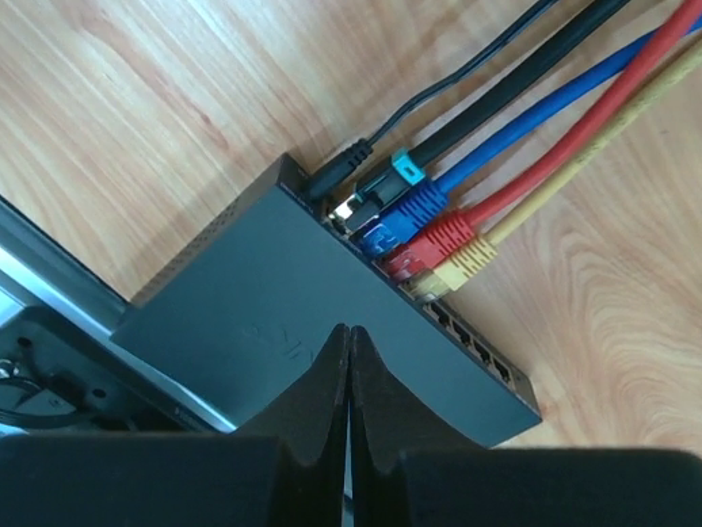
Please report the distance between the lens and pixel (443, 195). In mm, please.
179 mm.
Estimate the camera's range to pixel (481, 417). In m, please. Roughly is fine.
0.23 m.
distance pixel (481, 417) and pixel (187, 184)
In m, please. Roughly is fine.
0.16 m.
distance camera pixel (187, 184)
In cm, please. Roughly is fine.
20 cm.
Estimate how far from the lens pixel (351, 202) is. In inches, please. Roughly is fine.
7 in.
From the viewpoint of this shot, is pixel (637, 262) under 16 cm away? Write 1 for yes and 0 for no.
0
